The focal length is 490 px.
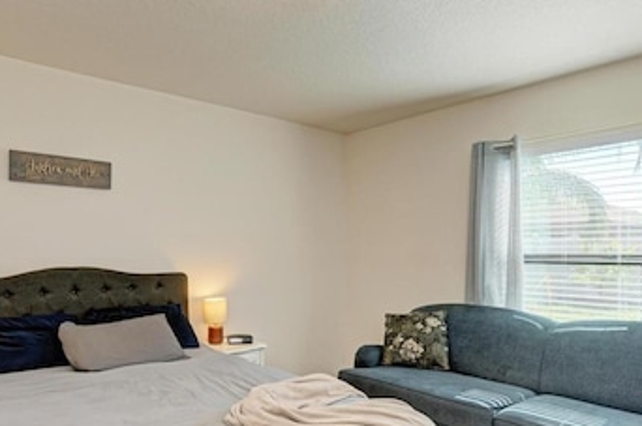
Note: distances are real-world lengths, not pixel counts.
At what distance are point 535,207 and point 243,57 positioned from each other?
2301 millimetres

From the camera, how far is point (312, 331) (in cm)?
464

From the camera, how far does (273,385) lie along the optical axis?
2035 millimetres

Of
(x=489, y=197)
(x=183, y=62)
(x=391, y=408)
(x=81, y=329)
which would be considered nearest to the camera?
(x=391, y=408)

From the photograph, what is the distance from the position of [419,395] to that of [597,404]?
3.17 ft

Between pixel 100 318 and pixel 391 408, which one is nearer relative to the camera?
pixel 391 408

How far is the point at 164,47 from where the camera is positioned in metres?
2.85

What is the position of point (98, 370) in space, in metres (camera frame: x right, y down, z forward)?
(-1.21, 0.86, 2.47)

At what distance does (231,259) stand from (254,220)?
0.42 metres

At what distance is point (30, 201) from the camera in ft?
9.64

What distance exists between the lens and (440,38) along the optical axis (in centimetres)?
287

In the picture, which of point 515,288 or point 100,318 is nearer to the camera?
point 100,318

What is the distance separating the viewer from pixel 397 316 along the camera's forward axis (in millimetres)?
3741

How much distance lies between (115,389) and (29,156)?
1.67 m

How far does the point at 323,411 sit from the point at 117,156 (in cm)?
243

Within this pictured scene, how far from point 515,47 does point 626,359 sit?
1.88m

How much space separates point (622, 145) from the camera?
3.32 m

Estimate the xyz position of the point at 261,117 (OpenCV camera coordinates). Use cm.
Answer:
(-55, -83, 435)

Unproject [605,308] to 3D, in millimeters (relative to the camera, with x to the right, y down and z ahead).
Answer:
(1808, 635, 3313)

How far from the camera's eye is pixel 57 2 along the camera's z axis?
229 cm

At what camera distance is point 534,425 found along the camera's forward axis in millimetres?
2523

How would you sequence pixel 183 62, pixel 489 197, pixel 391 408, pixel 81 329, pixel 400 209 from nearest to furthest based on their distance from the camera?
pixel 391 408
pixel 81 329
pixel 183 62
pixel 489 197
pixel 400 209

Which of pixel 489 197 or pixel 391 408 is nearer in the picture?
pixel 391 408
